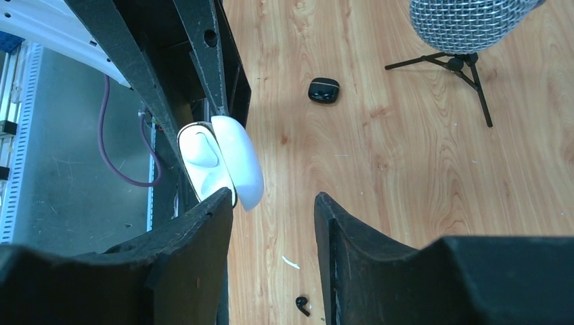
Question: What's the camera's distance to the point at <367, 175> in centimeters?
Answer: 47.5

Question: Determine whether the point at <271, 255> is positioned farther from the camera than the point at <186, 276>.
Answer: Yes.

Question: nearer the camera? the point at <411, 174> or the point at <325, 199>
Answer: point at <325, 199>

